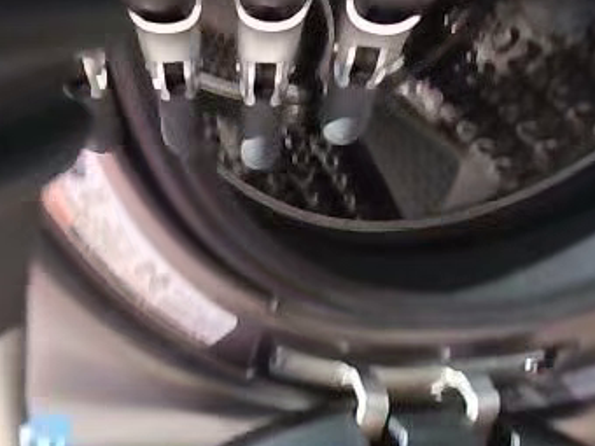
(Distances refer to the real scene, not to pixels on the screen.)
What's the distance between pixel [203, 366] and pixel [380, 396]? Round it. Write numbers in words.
nine centimetres
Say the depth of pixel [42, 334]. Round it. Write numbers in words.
twenty-three centimetres
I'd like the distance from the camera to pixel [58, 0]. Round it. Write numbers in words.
six centimetres
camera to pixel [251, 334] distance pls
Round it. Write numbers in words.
twenty-six centimetres
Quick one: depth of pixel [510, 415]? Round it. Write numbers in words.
thirty centimetres
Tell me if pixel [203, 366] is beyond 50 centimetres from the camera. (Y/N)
N
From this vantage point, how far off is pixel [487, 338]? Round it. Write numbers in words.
thirty-one centimetres
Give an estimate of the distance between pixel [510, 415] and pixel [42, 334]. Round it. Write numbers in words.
twenty-four centimetres
